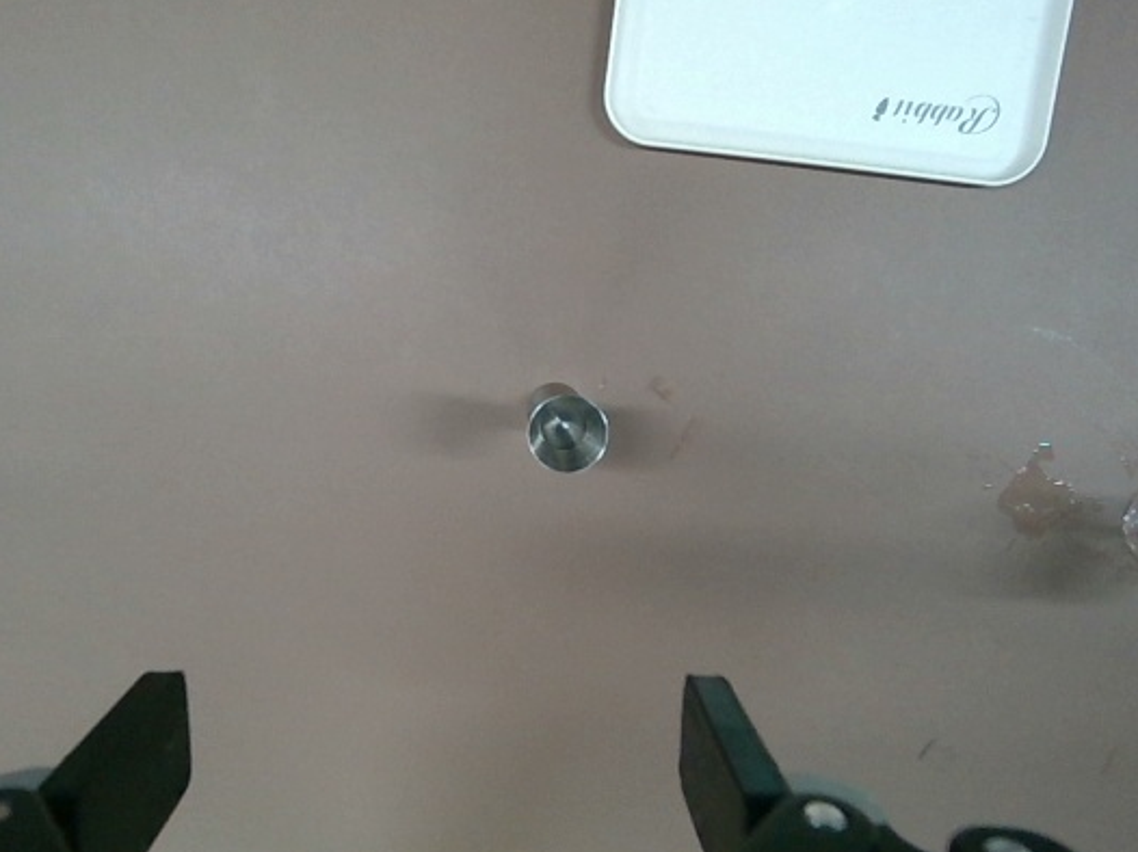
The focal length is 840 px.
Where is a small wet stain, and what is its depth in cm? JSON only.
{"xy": [1037, 500], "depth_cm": 61.3}
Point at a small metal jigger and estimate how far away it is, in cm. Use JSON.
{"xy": [567, 429], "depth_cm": 50.4}
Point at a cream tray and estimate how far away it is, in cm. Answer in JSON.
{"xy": [849, 122], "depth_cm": 58.2}
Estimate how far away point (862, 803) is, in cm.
64.1
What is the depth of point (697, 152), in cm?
58.6
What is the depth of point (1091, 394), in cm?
60.3
